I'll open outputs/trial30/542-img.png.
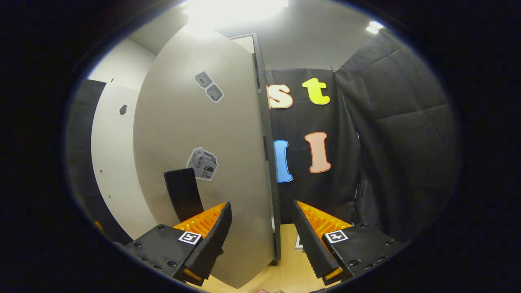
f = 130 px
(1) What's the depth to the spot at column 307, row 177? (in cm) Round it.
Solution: roughly 75 centimetres
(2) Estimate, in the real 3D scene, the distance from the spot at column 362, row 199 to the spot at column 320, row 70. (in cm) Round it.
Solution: roughly 114 centimetres
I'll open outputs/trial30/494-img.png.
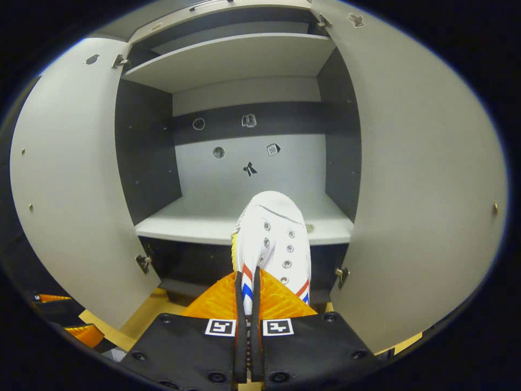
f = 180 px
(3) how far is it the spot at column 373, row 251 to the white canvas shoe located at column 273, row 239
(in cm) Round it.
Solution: roughly 17 centimetres
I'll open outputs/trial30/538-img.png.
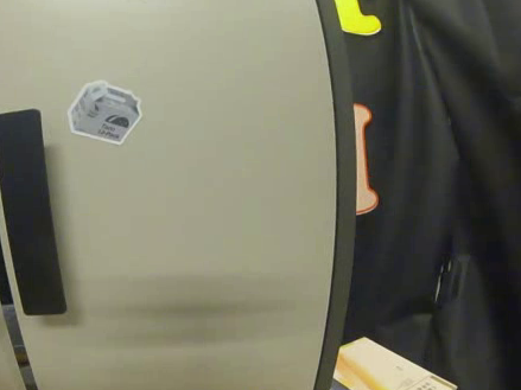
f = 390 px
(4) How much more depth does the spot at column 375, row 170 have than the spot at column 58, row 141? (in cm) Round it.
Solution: roughly 68 centimetres
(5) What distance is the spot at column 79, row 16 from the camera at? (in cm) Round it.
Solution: roughly 19 centimetres
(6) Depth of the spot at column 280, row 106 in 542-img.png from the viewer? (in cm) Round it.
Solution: roughly 77 centimetres
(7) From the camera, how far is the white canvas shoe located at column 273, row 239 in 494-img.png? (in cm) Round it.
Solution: roughly 16 centimetres
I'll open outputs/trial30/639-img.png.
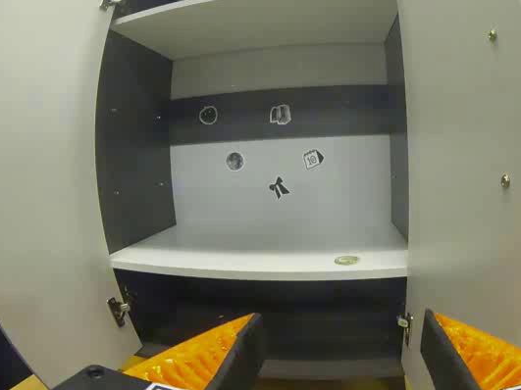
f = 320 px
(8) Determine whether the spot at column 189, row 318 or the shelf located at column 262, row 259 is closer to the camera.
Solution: the shelf located at column 262, row 259
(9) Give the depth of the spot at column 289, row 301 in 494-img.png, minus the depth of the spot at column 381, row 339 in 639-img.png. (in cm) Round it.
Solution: -35 centimetres
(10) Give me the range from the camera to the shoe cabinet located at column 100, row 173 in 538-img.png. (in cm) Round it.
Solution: roughly 21 centimetres
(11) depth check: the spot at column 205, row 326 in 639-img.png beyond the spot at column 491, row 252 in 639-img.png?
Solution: yep
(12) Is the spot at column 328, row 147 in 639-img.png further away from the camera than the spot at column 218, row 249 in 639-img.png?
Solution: yep
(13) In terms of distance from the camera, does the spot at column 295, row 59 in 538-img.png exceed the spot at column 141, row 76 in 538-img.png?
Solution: yep
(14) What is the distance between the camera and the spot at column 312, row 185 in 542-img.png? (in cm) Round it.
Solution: roughly 75 centimetres
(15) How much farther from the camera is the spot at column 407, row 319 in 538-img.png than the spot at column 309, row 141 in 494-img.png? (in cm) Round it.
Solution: 44 centimetres
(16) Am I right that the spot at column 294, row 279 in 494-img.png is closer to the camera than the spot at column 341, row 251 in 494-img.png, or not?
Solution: yep
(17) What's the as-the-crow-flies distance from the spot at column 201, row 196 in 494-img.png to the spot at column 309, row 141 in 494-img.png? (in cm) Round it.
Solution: roughly 41 centimetres
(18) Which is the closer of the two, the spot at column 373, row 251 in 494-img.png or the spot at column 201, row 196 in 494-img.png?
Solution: the spot at column 373, row 251 in 494-img.png
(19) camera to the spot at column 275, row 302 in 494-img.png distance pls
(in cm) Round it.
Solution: roughly 9 centimetres
